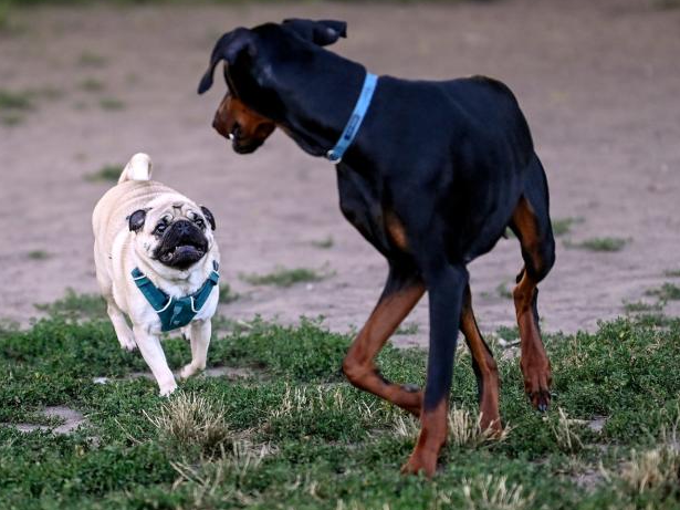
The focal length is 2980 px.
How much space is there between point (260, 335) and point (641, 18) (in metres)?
21.9

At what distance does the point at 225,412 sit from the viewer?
1339 cm

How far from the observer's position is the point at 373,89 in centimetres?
1150

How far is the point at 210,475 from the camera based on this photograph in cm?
1185

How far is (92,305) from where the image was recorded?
64.9ft

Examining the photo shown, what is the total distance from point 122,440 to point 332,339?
3623 millimetres

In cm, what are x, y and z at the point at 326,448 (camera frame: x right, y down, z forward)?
(-6, 82, 1262)

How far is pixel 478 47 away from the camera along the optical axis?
36.2 meters

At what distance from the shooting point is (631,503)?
10.6m

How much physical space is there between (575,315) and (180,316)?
361 cm

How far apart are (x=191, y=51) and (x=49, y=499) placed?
87.1 feet

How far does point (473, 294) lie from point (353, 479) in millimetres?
8160

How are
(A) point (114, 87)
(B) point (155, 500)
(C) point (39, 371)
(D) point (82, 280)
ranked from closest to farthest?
(B) point (155, 500) < (C) point (39, 371) < (D) point (82, 280) < (A) point (114, 87)

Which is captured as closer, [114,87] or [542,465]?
[542,465]

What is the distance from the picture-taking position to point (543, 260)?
13.2 m

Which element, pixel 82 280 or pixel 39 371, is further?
pixel 82 280

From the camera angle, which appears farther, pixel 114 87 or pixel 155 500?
pixel 114 87

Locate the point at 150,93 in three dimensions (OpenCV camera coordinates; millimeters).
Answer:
(-2195, -1874, 34639)

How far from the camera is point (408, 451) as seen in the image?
12.3 meters

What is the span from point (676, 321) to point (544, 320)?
1239 mm

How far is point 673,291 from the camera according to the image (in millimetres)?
18537

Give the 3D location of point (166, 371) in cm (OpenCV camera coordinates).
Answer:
(-87, 58, 1500)

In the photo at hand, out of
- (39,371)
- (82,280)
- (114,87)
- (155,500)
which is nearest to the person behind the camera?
(155,500)
